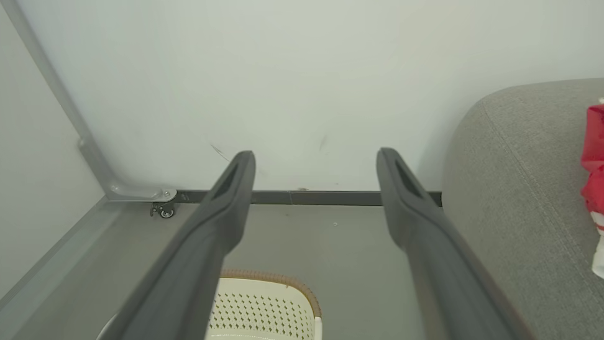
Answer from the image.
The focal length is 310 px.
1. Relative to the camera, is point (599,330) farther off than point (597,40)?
no
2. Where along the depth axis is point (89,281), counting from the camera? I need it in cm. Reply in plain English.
Close to 73.3 cm.
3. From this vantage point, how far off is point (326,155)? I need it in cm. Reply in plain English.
I'd say 70.8 cm.
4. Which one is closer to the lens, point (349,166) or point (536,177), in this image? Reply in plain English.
Looks like point (536,177).
